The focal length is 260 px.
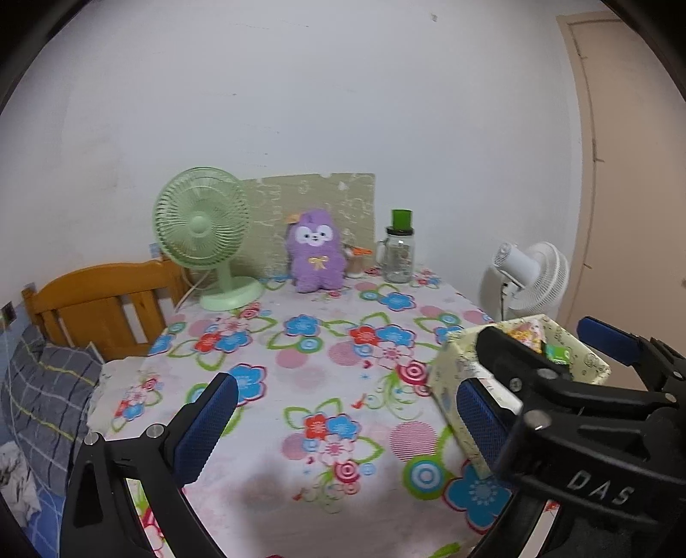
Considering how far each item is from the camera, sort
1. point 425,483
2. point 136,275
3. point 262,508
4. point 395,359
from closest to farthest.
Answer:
1. point 262,508
2. point 425,483
3. point 395,359
4. point 136,275

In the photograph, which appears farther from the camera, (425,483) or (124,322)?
(124,322)

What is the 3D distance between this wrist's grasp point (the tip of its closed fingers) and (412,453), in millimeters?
200

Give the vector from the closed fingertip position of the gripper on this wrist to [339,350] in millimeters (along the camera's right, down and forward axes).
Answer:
(-11, 49, 307)

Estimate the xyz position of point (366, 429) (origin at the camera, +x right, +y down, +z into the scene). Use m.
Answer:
(0.025, 0.156, 0.290)

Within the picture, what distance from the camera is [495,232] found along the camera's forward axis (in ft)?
2.763

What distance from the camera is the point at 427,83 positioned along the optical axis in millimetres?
580

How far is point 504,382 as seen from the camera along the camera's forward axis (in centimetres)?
8.3

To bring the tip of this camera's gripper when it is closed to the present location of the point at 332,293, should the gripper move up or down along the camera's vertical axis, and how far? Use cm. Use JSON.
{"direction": "up", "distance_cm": 4.9}

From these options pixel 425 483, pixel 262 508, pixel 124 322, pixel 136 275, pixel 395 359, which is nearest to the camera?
pixel 262 508

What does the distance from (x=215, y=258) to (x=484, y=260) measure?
0.879 meters

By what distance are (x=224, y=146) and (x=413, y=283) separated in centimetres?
63.6

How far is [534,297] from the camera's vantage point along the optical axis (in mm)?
697

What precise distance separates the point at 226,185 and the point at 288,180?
25.0 centimetres

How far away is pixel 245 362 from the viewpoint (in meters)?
0.406

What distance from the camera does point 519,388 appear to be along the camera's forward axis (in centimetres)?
7.4

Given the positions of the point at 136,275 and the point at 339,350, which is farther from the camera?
the point at 136,275

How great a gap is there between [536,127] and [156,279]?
4.796 ft

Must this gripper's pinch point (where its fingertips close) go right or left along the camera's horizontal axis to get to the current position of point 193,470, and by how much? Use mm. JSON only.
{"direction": "left", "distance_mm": 51}

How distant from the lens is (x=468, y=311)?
543 mm

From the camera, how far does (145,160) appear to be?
20.21 inches

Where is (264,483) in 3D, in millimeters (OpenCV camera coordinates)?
(-86, 193, 220)

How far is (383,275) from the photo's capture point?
0.730 m

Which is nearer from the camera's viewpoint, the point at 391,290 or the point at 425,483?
the point at 425,483

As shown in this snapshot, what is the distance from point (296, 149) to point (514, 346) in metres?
0.705

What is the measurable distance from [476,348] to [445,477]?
202mm

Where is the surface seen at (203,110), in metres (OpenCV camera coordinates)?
(-0.387, -0.517, 0.502)
